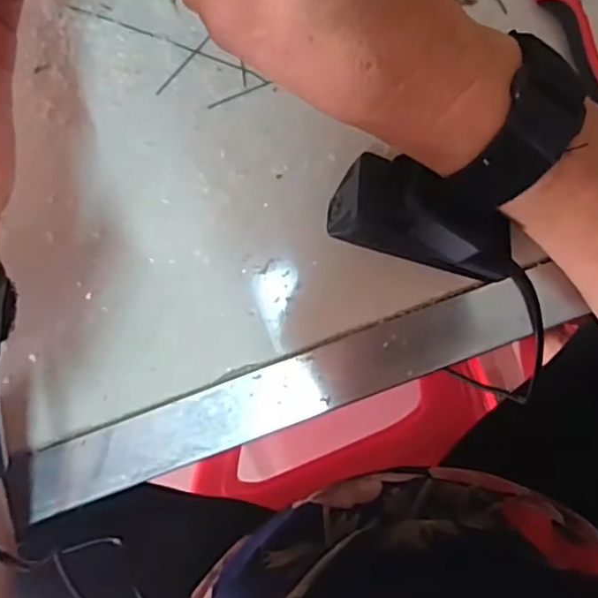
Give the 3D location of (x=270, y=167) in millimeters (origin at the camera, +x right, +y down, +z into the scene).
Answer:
(-12, -57, 265)

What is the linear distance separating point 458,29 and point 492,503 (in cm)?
29.9

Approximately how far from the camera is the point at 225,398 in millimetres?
284

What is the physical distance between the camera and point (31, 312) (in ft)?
0.93

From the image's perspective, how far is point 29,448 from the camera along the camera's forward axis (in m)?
0.29

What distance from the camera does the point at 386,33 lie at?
163mm

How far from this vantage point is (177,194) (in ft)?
0.89

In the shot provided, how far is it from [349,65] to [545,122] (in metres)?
0.06

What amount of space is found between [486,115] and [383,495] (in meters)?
0.28

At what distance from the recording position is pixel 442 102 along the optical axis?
0.17 meters

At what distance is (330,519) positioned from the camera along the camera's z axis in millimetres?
398

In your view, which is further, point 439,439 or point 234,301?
point 439,439

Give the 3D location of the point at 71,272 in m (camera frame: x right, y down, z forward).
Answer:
(-0.096, -0.013, 0.279)

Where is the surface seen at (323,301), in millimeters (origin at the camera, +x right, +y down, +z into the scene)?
(11, 1, 273)

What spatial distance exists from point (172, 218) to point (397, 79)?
5.25 inches

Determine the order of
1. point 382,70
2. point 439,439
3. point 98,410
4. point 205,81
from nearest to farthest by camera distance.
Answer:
point 382,70
point 205,81
point 98,410
point 439,439

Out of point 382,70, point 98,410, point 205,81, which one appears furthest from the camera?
point 98,410

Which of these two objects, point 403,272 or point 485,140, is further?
point 403,272

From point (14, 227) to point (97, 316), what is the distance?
2.00 inches

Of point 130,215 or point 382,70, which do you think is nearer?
point 382,70

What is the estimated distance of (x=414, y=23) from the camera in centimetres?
16.4

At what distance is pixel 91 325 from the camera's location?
28.3cm

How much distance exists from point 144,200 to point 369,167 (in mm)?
104
